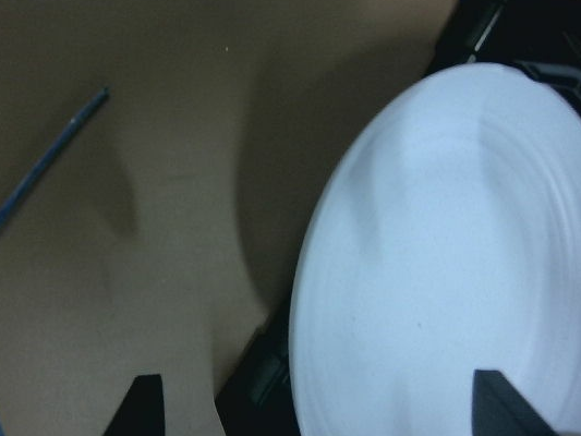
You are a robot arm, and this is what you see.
How far does the spot at (14, 340) lie from the point of view of this shot?
A. 132mm
B. 198mm
C. 295mm
D. 442mm
B
Any idea how far the spot at (452, 74) is from the spot at (480, 76)?
16mm.
So is the spot at (149, 96) further from the camera than 400mm, would you say?
A. Yes
B. No
B
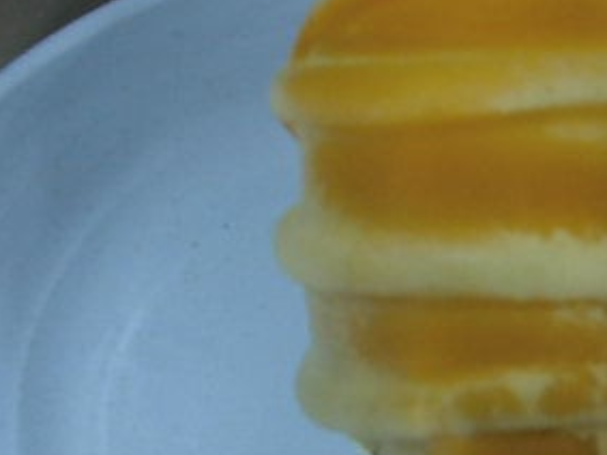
How far does the spot at (350, 5) lie from the point of view of this shot?
A. 186mm
B. 125mm
C. 278mm
D. 416mm
B
Any idea how far the spot at (350, 5) is from the spot at (533, 402)?
A. 12mm
B. 111mm
C. 26mm
D. 54mm
D
So is the spot at (533, 402) further from the camera than 90mm, would you say?
A. Yes
B. No
A
